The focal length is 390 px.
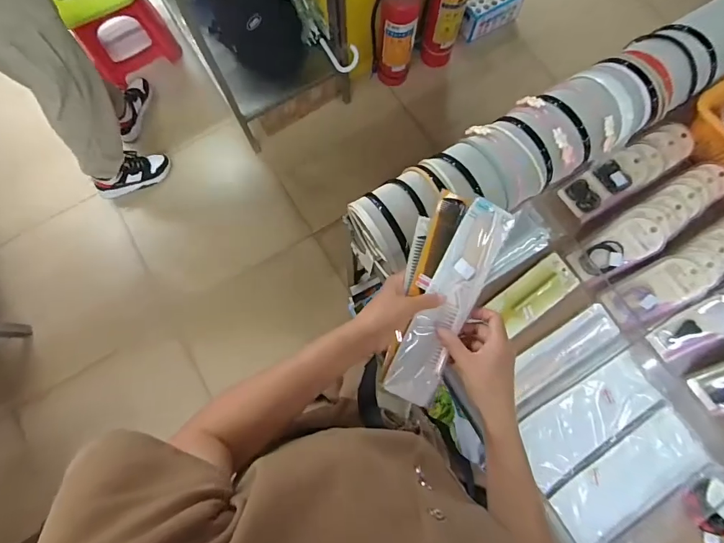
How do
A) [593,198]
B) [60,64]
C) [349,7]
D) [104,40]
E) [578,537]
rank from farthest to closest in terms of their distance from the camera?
[104,40], [349,7], [60,64], [593,198], [578,537]

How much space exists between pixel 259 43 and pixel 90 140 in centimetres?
65.7

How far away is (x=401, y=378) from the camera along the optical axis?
0.489 m

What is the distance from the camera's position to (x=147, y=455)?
0.257 metres

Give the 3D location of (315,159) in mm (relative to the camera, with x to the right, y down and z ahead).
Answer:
(-176, -421, 1428)

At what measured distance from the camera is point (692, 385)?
0.666m

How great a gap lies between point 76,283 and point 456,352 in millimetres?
1518

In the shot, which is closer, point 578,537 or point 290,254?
point 578,537

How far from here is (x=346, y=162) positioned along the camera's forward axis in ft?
4.528

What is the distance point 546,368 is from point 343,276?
2.713 ft

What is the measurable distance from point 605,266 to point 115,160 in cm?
146.1

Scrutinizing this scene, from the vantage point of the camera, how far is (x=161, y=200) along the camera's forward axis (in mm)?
1480

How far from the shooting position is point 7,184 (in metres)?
1.433

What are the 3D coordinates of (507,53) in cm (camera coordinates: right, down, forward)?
(65.5, -99.1, 173.1)

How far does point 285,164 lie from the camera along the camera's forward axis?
1459 millimetres

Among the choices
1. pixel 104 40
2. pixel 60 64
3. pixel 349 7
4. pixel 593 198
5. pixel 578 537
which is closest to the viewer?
pixel 578 537

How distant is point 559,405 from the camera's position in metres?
0.661

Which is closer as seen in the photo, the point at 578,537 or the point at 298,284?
the point at 578,537

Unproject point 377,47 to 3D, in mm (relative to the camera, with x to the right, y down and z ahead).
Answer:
(58, -851, 1432)

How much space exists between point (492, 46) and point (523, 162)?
1.465m

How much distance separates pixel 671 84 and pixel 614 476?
0.625m

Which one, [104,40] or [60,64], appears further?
[104,40]

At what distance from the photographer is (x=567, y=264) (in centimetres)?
71.6
